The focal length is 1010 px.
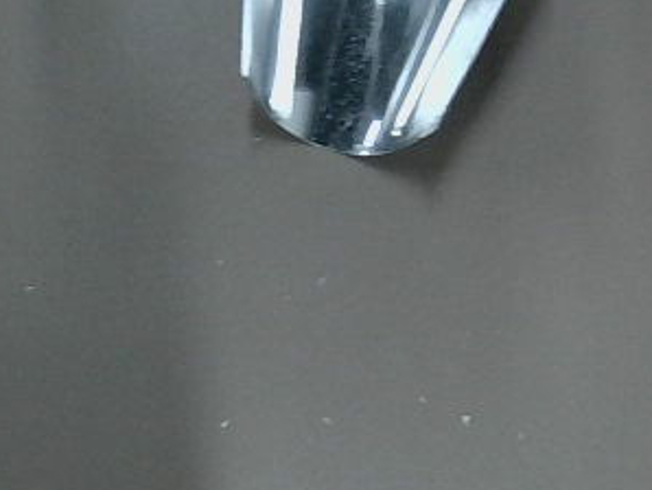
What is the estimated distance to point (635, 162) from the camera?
0.351m

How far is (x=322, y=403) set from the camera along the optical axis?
348 millimetres

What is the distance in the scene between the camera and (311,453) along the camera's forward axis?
0.347 metres

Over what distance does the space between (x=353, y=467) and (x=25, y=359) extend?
0.119m

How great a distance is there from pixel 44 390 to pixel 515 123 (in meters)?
0.187

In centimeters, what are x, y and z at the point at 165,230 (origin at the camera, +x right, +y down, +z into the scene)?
(-5.6, -0.5, 35.1)

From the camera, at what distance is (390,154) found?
13.87 inches

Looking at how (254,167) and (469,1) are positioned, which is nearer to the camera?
(469,1)

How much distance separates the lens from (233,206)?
1.153 ft

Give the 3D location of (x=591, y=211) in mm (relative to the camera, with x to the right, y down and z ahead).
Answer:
(92, -12, 350)

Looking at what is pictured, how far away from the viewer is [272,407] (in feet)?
1.141

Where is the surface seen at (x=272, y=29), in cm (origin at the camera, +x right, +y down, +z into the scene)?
(-1.8, -7.0, 33.4)

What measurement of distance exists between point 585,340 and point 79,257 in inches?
6.97

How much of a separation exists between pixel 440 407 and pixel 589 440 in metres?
0.053

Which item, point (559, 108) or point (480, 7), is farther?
point (559, 108)

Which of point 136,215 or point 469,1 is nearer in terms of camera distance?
point 469,1

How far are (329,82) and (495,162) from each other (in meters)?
0.064

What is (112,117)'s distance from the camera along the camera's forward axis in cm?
35.3

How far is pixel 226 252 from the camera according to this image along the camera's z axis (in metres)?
0.351

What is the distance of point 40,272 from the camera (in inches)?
13.80

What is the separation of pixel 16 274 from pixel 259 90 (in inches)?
4.16
